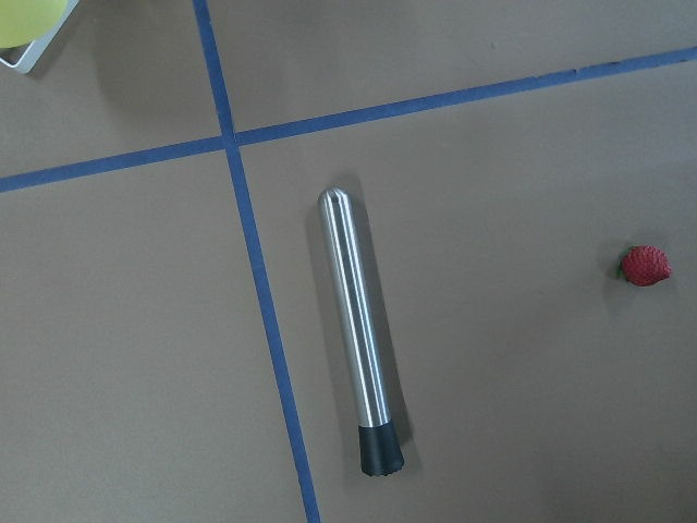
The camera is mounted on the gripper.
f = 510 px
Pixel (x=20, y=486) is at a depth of 36.3 centimeters.
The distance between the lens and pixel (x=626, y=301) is 39.7 centimeters.
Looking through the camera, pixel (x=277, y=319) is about 37.4 centimeters away.
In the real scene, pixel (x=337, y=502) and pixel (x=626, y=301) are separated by 27.4 centimeters, point to point.
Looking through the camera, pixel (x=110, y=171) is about 35.7 centimeters away.
